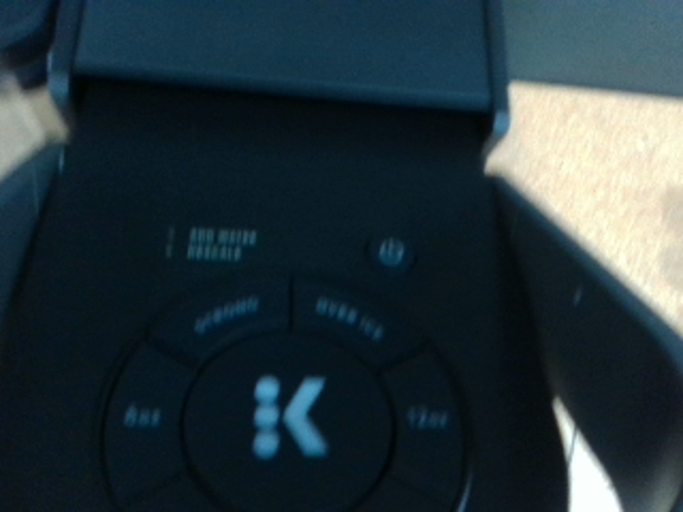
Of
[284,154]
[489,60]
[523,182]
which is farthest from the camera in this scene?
[523,182]

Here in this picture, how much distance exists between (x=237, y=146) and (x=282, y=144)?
1.1 centimetres

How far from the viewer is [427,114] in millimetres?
179

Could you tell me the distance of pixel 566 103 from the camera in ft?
1.811

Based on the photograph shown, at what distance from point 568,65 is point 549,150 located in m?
0.068

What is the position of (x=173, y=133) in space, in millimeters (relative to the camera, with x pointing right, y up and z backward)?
(-44, 30, -162)

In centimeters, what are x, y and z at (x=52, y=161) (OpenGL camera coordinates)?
(-6.9, 2.2, -15.2)

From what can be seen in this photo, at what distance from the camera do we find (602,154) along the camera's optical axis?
54.1 cm

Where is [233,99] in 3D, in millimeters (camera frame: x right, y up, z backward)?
(-31, 41, -171)

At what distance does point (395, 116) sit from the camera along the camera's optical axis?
17.7 cm

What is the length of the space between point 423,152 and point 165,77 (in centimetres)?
6.9

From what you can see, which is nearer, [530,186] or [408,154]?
[408,154]

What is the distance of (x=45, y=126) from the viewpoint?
0.686 feet

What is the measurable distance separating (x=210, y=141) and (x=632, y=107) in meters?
0.494

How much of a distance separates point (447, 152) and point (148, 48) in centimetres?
8.1

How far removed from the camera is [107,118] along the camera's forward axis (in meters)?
0.162

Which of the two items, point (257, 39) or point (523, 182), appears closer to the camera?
point (257, 39)

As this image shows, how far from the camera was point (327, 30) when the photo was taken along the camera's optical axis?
17.9 cm

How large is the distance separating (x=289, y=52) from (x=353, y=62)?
0.057 ft

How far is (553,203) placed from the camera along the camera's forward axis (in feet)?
1.704

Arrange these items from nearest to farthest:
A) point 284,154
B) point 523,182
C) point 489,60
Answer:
1. point 284,154
2. point 489,60
3. point 523,182

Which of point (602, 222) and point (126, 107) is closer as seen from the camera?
point (126, 107)

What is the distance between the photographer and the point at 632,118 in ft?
1.830
